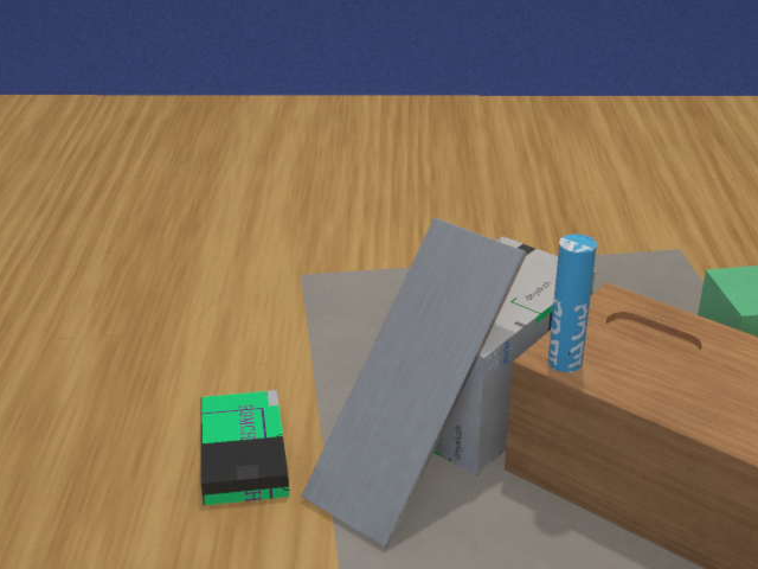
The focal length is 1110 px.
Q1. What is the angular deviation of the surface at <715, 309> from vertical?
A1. 0 deg

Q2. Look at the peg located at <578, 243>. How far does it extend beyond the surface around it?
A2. 65 mm

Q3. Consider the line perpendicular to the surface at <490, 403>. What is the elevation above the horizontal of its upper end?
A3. 0 deg

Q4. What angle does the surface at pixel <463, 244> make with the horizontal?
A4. 47 deg

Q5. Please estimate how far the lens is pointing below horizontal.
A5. 32 deg

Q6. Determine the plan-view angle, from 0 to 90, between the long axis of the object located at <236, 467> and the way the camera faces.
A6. 9 deg

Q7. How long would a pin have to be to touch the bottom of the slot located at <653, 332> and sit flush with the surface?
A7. 4 mm

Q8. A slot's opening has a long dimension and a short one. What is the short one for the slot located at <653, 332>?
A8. 20 mm

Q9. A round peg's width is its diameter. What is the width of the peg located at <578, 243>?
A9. 16 mm

